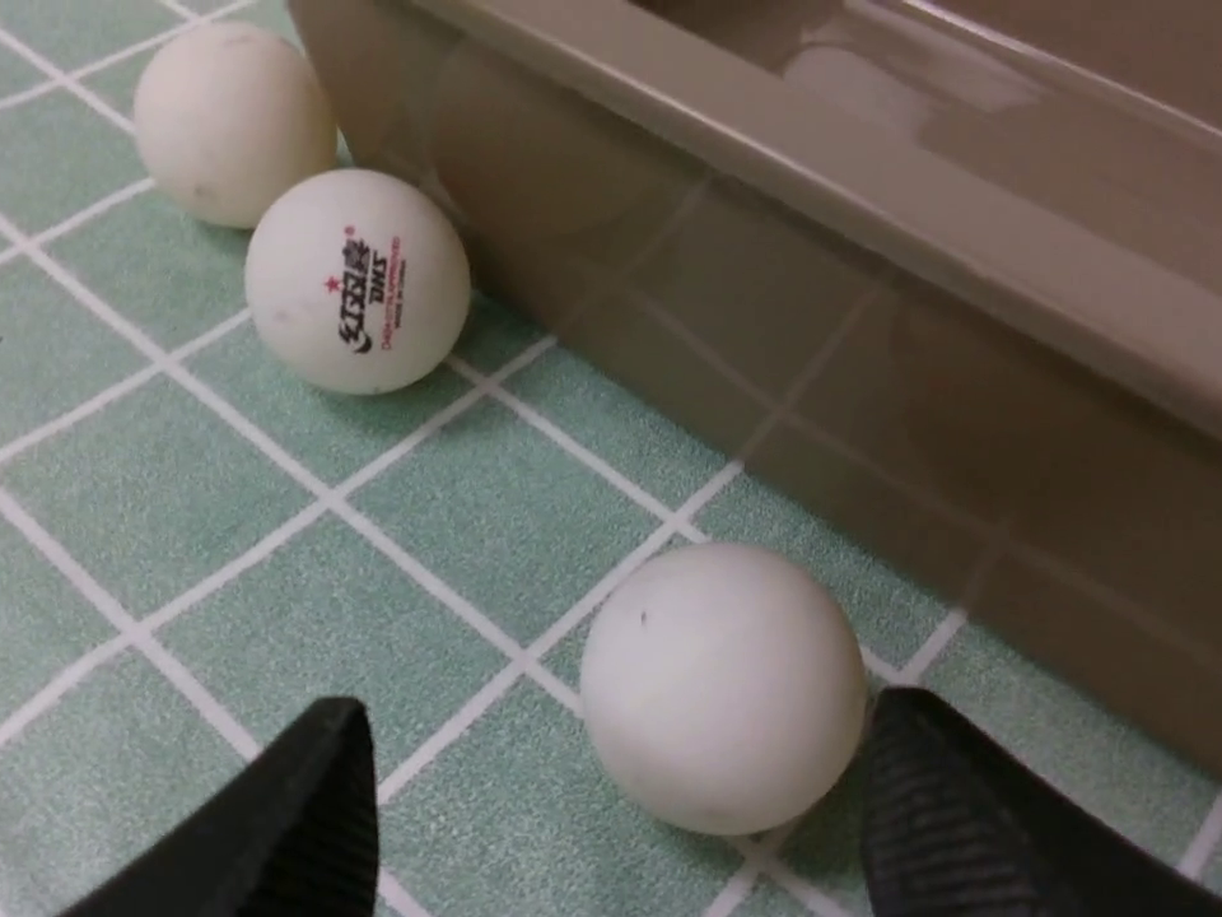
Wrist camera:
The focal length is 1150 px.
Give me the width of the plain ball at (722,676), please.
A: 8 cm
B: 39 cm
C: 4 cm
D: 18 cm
C
